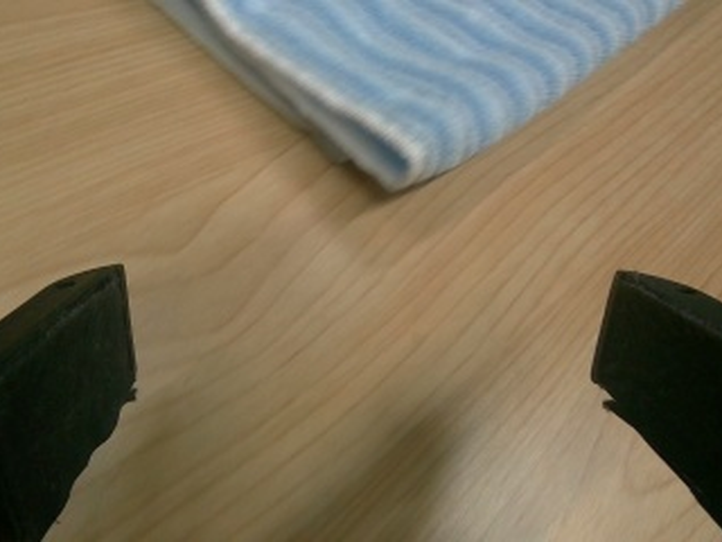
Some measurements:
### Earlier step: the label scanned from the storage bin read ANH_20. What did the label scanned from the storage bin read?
The storage bin label read ANH_20.

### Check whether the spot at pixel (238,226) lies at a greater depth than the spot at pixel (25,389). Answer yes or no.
Yes.

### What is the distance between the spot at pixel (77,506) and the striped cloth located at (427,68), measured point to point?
~14.8cm.

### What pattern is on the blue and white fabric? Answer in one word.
Stripes

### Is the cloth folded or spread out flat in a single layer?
The cloth is folded.

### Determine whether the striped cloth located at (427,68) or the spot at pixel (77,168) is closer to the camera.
The spot at pixel (77,168).

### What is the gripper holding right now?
The gripper isn't holding anything.

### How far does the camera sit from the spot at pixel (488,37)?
~17.5cm.

